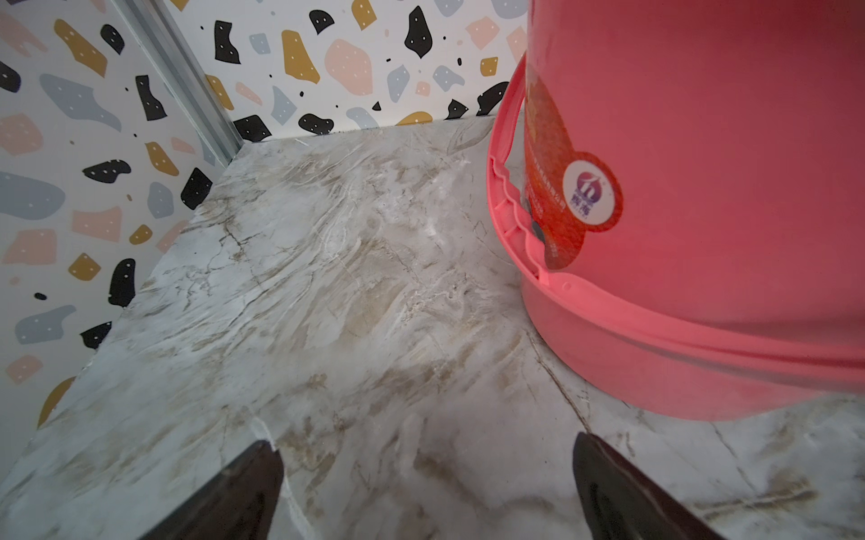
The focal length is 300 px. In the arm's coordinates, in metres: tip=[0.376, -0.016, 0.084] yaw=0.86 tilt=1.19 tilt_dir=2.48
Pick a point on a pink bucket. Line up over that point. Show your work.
Pink bucket: at (701, 306)
Spot straight below the gripper: (444, 494)
Offset right in the image ≈ 0.083 m
Offset up in the image ≈ 0.028 m
Image right, in the arm's axes = (cos(yaw), sin(yaw)) = (cos(0.86), sin(0.86)) = (0.652, 0.758)
Image up, in the arm's axes = (-sin(yaw), cos(yaw)) = (-0.758, 0.652)
Move = offset right × image right + offset up × image up = 0.083 × (0.652, 0.758) + 0.028 × (-0.758, 0.652) = (0.033, 0.081) m
New position = tip + move = (0.376, -0.016) + (0.033, 0.081) = (0.409, 0.065) m
Length of the move = √(0.033² + 0.081²) = 0.087 m
Lined up before the move (within 0.02 m)? 0.087 ≥ 0.02, so no
